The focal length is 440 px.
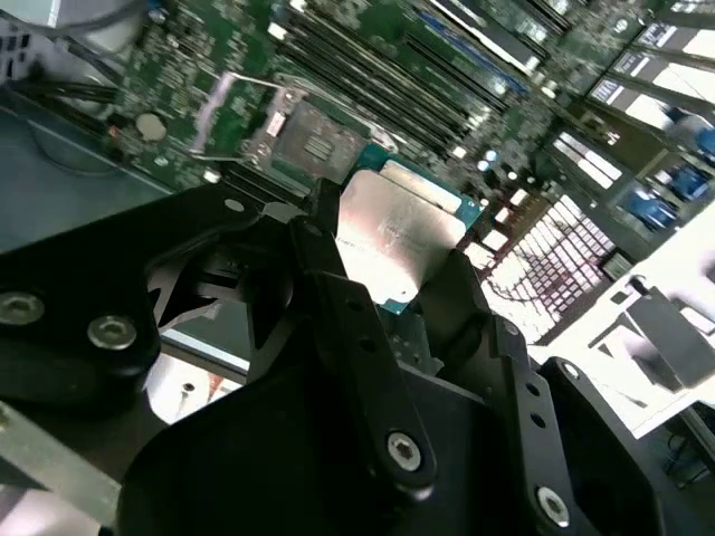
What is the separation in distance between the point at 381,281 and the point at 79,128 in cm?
31.1

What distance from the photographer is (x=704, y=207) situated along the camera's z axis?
20.0 cm

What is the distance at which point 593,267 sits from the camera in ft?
0.819

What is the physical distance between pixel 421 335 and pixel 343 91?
0.634 ft

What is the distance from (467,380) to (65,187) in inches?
11.58

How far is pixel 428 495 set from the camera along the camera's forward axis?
0.062 m

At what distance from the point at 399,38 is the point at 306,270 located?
0.255 m

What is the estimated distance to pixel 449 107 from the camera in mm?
319

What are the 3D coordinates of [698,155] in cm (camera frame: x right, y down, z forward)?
(17.6, -5.6, 22.4)

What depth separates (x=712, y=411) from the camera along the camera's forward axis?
1656 millimetres

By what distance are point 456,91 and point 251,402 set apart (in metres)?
0.297

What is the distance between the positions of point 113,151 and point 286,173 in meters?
0.133

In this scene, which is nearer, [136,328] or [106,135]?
[136,328]

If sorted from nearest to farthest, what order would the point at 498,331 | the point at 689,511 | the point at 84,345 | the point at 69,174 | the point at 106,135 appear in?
the point at 84,345, the point at 689,511, the point at 498,331, the point at 69,174, the point at 106,135

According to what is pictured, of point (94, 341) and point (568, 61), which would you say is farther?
point (568, 61)

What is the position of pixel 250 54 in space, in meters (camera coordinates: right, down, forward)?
(-0.072, -0.145, 0.302)

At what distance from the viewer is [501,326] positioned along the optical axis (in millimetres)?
121

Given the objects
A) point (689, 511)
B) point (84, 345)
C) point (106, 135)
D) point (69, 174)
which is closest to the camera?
point (84, 345)

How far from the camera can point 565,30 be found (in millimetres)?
293

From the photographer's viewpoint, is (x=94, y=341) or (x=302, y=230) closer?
(x=94, y=341)

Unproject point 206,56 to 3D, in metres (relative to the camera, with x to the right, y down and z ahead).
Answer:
(-0.104, -0.144, 0.303)

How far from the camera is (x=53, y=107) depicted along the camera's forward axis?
336 millimetres

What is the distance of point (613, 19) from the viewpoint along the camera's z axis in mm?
290
